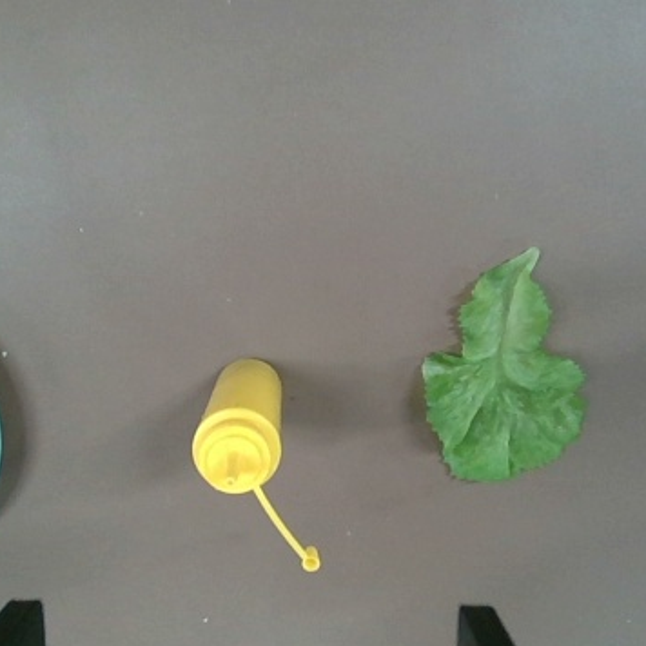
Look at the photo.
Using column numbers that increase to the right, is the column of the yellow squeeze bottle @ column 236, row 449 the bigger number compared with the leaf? No.
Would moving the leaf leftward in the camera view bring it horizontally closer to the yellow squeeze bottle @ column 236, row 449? Yes.
